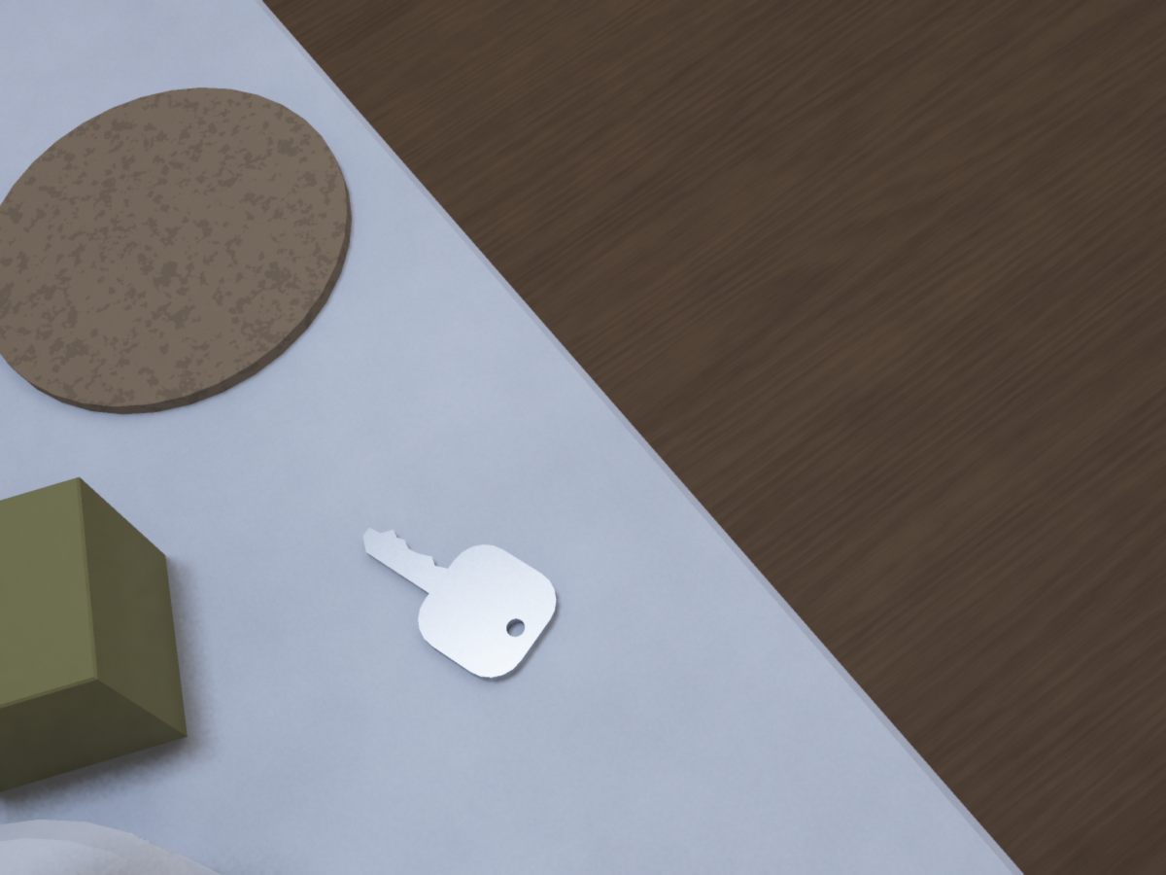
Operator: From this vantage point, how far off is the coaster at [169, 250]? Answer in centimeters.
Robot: 33.2
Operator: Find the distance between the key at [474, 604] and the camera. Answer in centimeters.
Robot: 28.1
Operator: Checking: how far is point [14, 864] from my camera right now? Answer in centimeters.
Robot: 23.6
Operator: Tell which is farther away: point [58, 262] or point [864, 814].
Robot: point [58, 262]
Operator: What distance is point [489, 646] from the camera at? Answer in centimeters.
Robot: 27.6
